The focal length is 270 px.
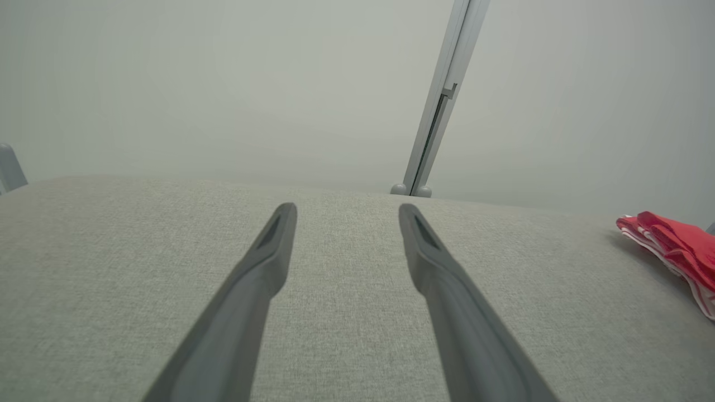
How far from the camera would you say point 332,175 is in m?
0.70

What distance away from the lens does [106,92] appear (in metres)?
0.56

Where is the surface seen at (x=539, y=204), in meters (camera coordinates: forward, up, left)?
(0.798, -0.039, -0.538)

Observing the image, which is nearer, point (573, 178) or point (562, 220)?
point (562, 220)

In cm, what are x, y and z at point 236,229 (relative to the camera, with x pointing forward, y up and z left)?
(28.4, -4.1, 12.6)

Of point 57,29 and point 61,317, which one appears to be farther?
point 57,29

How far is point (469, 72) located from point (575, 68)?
9.89 inches

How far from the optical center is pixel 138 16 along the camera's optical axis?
500 mm

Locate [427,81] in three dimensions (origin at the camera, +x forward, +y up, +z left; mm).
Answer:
(606, 243, -155)

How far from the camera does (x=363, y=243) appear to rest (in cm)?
29.2

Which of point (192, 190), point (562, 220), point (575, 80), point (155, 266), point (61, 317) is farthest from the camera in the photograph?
point (575, 80)

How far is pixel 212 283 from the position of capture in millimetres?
217

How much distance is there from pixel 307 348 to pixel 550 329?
0.20 m

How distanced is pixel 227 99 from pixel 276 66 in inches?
5.17

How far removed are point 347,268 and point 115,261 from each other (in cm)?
19.8

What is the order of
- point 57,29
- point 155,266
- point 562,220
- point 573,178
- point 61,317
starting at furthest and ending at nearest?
point 573,178
point 57,29
point 562,220
point 155,266
point 61,317

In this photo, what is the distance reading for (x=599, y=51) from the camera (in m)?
0.59

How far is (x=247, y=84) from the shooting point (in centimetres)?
57.9

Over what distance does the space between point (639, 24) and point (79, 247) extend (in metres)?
1.02

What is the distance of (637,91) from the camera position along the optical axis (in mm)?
641

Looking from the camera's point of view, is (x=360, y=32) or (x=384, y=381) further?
(x=360, y=32)

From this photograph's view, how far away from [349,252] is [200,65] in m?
0.53

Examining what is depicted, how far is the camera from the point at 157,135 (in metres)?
0.62
